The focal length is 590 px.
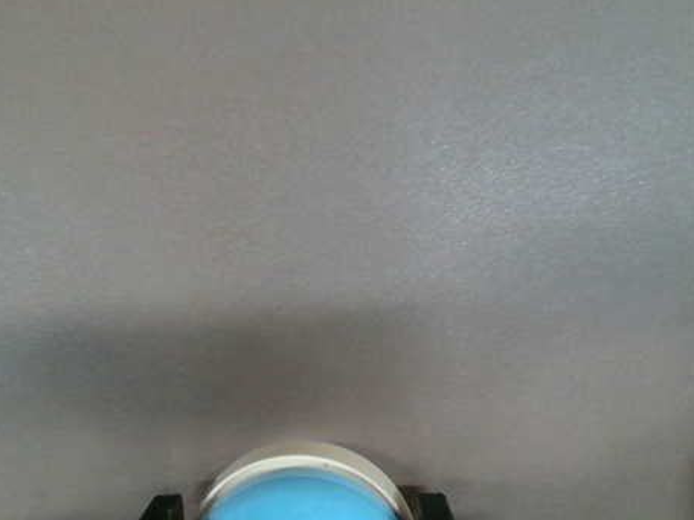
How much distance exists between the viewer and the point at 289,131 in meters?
0.16

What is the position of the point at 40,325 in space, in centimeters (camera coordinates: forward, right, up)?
(15.7, -8.3, -1.8)

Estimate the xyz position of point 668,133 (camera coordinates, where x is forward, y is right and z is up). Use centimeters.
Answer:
(15.8, 8.4, 3.3)

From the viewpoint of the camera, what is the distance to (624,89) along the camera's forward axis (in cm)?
15.8

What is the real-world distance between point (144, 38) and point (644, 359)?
158mm

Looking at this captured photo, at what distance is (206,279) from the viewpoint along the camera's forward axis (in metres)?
0.16

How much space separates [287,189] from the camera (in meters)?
0.16

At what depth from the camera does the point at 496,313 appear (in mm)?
157

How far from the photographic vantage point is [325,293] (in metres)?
0.16

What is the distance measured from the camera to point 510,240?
0.16 m

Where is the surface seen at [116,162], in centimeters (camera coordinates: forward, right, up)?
(15.9, -6.2, 2.6)

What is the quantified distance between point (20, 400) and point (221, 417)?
5.6cm

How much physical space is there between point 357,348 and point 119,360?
0.07 m

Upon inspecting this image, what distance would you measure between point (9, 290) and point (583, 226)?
0.15 m

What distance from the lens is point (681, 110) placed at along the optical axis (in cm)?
15.8

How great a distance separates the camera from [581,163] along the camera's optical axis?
0.16m

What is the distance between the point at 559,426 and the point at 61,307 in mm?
138

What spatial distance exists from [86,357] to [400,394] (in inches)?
3.38
